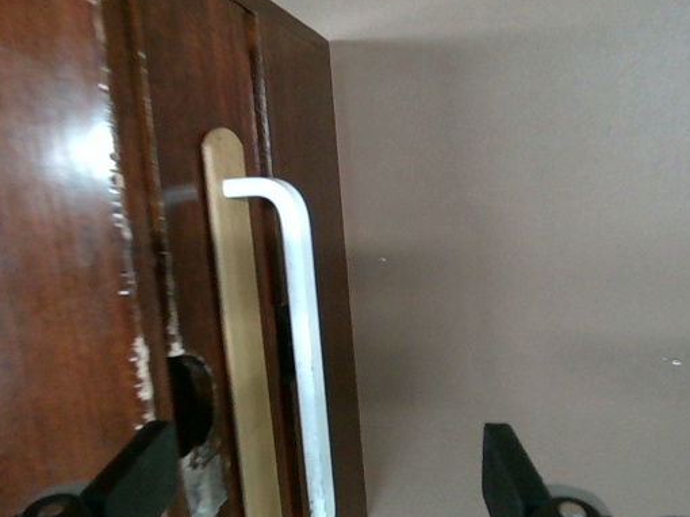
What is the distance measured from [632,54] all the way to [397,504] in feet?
1.104

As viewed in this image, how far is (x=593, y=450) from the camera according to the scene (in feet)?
1.093

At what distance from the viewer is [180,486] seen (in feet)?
0.602

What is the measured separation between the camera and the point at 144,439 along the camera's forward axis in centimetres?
13.8

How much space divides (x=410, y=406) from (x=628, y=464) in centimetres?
14.3

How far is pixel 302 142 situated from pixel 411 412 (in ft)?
0.662

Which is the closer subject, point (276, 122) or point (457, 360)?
point (276, 122)

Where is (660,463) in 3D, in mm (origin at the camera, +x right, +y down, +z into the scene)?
(198, 128, 321)

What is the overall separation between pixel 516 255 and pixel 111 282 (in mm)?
245

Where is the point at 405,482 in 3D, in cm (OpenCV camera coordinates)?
(4.4, 16.3, 38.1)

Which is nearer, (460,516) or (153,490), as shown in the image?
(153,490)

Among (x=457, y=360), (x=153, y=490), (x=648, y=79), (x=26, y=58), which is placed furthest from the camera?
(x=457, y=360)

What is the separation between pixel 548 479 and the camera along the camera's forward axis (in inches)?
13.61

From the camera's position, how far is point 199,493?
0.193 metres

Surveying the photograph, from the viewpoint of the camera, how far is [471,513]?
36.7 centimetres

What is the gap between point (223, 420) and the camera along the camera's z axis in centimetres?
20.8

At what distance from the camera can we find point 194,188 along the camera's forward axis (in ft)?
0.639
